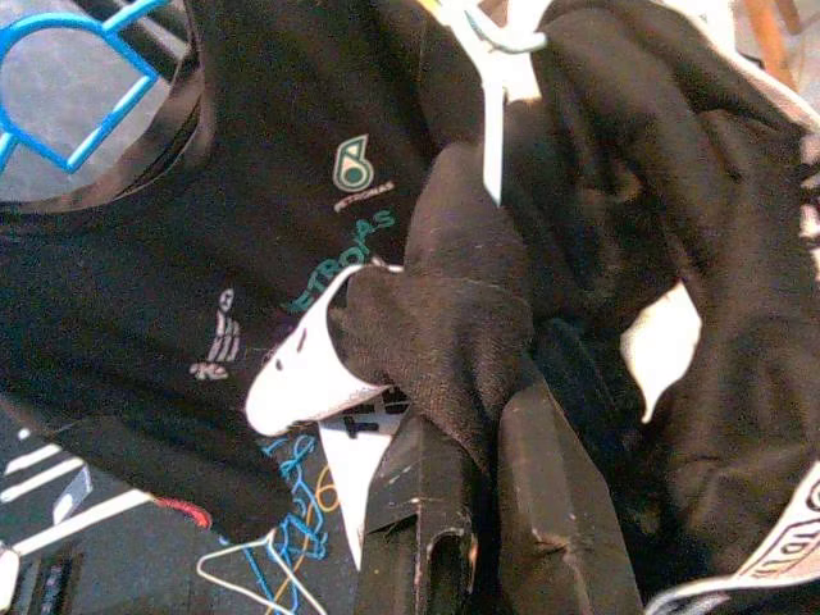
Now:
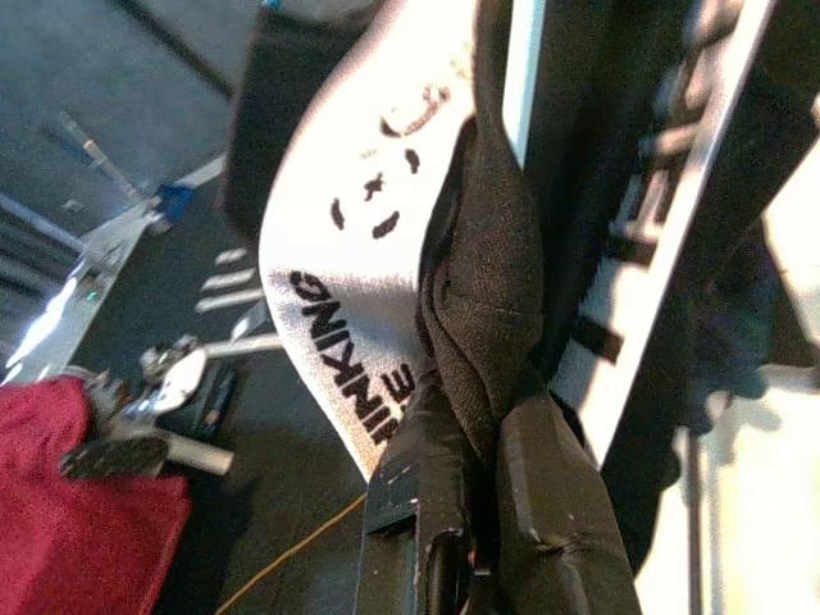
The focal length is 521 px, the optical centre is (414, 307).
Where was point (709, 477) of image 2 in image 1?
hidden
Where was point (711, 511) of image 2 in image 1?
hidden
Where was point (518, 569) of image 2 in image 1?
on the gripper
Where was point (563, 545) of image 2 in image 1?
on the gripper
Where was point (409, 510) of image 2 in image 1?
on the gripper
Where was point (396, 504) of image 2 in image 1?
on the gripper
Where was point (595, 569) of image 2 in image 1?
on the gripper
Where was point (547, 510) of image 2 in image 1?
on the gripper
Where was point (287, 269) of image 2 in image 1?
out of view
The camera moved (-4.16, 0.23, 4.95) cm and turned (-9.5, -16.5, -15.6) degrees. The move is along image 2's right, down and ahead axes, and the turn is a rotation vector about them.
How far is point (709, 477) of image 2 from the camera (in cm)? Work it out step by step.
Same point in image 1: hidden, so can't triangulate
Depth by eye ≈ 67.4 cm
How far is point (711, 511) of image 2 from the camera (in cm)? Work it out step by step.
Same point in image 1: hidden, so can't triangulate
Depth by eye ≈ 65.8 cm
